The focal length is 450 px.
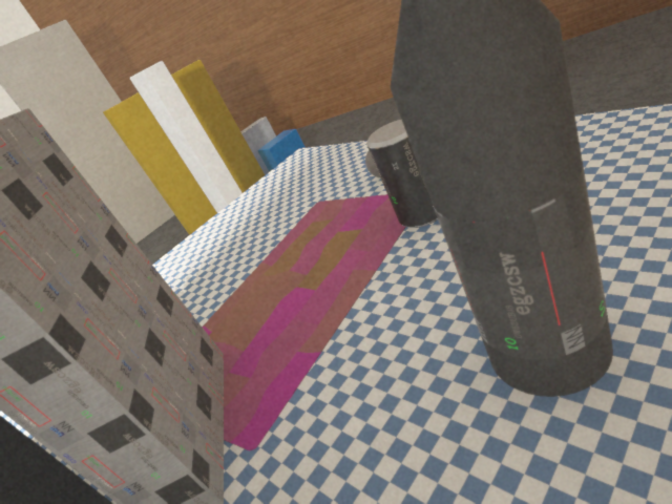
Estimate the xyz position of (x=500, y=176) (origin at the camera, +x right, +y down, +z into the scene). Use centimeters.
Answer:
(8.4, -3.8, 23.0)

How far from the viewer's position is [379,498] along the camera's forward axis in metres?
0.312

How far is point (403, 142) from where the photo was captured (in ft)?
1.662

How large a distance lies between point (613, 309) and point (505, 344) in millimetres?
115

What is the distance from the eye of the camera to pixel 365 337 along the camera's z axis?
0.449 m

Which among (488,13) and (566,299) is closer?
(488,13)

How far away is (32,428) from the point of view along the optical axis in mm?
290

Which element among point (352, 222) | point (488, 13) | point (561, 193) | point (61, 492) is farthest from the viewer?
point (352, 222)

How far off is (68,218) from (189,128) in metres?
2.104

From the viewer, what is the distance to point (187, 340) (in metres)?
0.449

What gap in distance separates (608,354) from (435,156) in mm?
197

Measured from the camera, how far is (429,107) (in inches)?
8.74

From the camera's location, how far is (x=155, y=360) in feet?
1.212

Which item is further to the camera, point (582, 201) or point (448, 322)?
point (448, 322)

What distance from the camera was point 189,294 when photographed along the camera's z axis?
2.288 ft

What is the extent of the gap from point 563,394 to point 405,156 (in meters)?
0.300

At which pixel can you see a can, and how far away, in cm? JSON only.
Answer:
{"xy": [401, 175], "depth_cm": 52.8}

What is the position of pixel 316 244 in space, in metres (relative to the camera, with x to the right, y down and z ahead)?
(-0.028, -0.011, 0.651)
